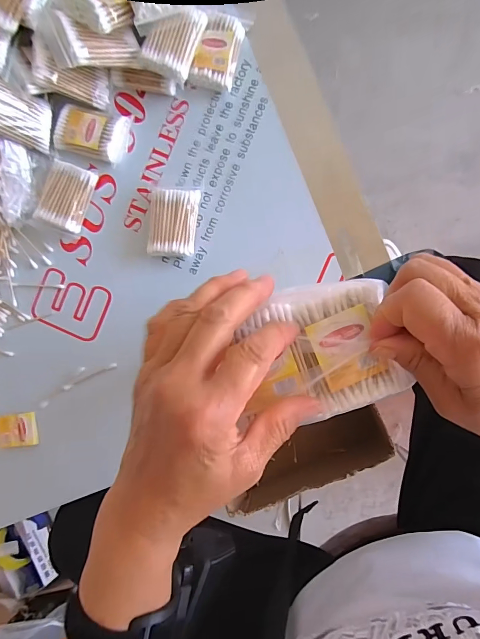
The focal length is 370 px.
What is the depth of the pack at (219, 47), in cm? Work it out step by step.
Opposite edges: (226, 14), (206, 89)
Physical span ≈ 9.0 cm
Apparent span = √((226 - 206)² + (89 - 14)²) = 78 px
Distance = focal length × physical span / apparent span = 370 × 9.0 / 78 = 42.7 cm
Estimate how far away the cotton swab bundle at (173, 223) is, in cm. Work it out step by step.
Opposite edges: (173, 189), (173, 257)
Physical span ≈ 8.0 cm
Apparent span = 257 - 189 = 68 px
Distance = focal length × physical span / apparent span = 370 × 8.0 / 68 = 43.5 cm
